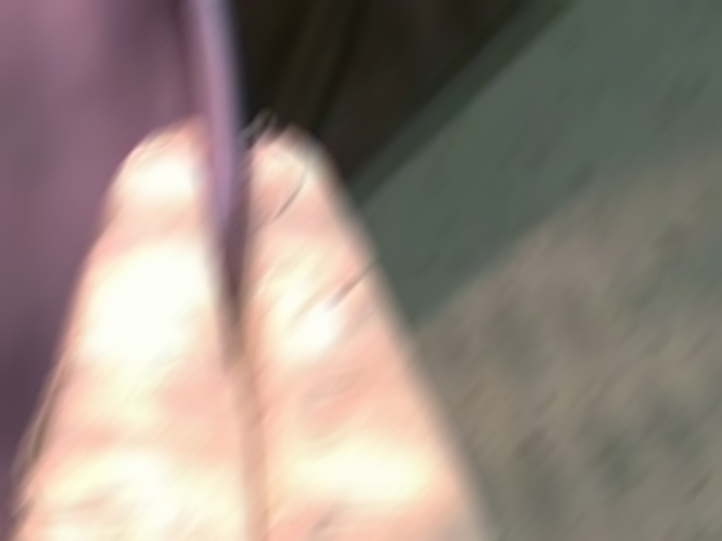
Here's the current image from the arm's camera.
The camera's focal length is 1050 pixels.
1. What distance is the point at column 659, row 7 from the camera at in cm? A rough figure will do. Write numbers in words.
Twenty centimetres
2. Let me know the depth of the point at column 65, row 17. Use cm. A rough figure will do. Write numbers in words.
Thirteen centimetres
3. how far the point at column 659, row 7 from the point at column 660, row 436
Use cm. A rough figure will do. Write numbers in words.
Eight centimetres
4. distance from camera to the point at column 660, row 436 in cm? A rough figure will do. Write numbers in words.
Twenty-two centimetres
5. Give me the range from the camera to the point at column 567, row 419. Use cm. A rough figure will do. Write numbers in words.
Twenty-three centimetres
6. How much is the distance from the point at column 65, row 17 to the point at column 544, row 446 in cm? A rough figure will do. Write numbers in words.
Fourteen centimetres
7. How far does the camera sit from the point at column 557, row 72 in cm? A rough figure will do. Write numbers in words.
Twenty-one centimetres
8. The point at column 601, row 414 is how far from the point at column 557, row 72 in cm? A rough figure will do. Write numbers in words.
Seven centimetres
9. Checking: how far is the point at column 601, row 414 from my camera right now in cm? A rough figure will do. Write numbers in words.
Twenty-two centimetres
